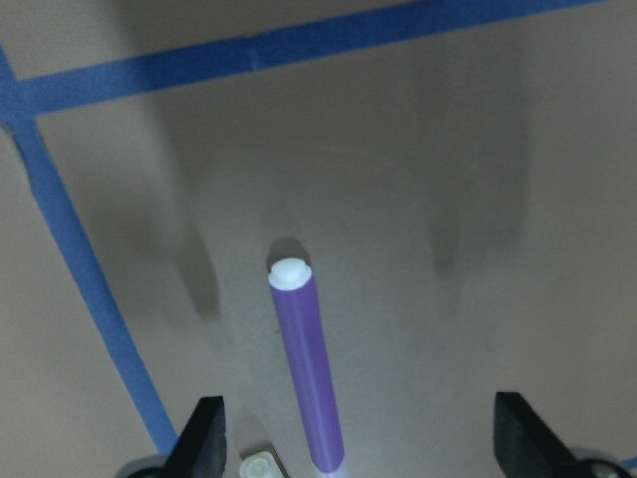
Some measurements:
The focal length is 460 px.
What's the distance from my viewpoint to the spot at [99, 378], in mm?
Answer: Approximately 176 mm
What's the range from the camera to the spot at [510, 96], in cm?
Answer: Approximately 15.3 cm
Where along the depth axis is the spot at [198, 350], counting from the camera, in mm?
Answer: Approximately 177 mm
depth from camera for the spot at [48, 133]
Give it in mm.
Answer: Approximately 137 mm
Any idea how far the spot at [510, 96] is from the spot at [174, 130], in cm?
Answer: Approximately 10.9 cm
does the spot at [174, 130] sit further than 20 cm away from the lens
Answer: No
